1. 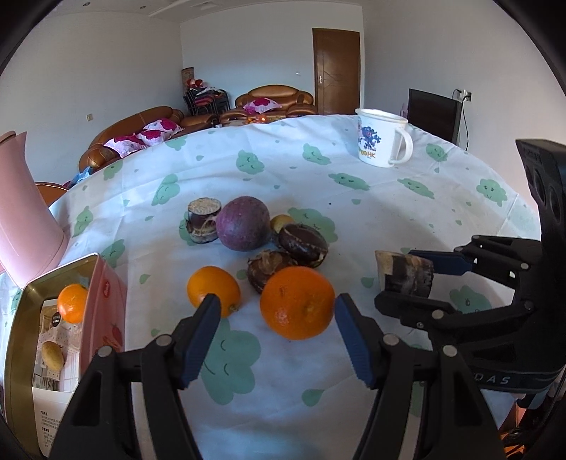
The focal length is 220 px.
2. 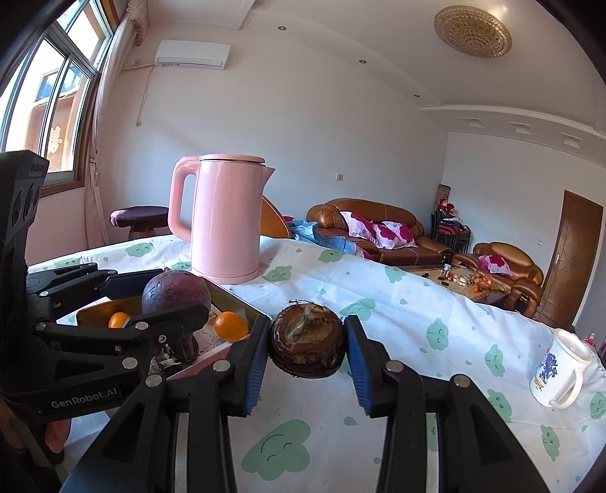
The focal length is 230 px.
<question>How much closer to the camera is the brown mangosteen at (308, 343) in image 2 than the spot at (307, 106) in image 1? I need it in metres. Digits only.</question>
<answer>2.84</answer>
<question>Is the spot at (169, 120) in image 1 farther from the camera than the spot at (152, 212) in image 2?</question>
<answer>Yes.</answer>
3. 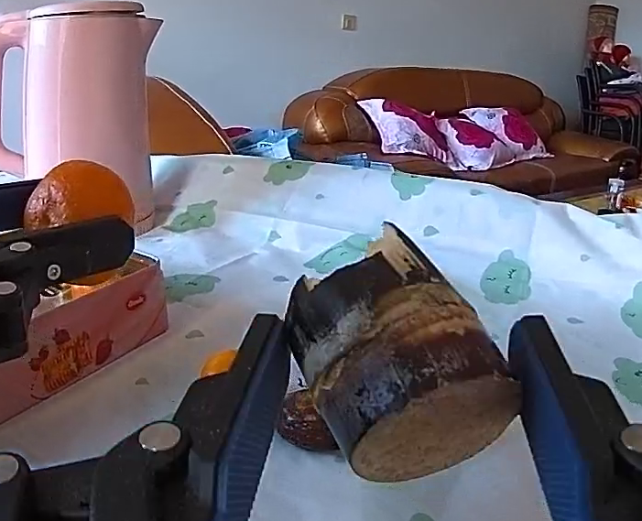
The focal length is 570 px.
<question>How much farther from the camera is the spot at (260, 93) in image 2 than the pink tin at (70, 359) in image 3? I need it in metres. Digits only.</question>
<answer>1.76</answer>
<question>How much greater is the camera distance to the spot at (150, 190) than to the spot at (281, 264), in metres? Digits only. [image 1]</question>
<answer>0.14</answer>
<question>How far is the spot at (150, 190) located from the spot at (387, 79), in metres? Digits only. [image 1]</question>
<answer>3.56</answer>
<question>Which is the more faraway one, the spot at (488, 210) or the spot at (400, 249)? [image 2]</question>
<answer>spot at (488, 210)</answer>
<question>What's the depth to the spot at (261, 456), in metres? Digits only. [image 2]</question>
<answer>0.13</answer>
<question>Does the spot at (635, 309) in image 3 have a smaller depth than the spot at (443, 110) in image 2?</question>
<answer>Yes.</answer>
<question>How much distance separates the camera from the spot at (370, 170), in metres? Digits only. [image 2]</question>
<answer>3.08</answer>
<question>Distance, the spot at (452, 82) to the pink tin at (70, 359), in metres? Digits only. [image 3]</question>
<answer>3.20</answer>
